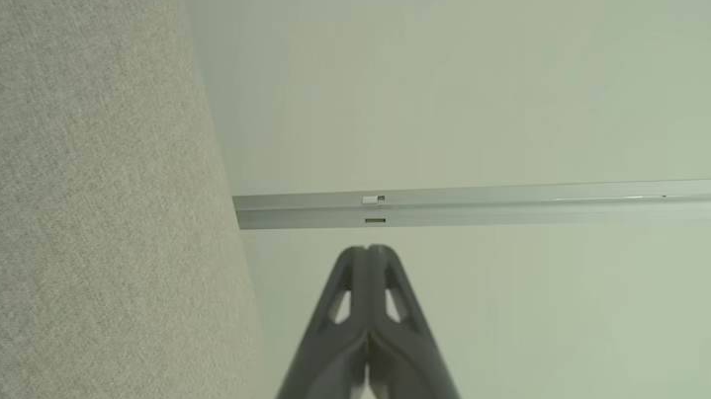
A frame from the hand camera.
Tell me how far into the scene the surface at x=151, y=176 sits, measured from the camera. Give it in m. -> It's about 0.285 m away.
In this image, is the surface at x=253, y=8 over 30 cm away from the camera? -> yep
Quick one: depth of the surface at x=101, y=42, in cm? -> That's 24.6 cm.
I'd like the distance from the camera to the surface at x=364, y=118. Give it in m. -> It's roughly 0.710 m from the lens.
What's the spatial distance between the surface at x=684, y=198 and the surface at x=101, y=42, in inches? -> Somewhere around 31.2 in.
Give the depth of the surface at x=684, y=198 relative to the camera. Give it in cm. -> About 72.2 cm.
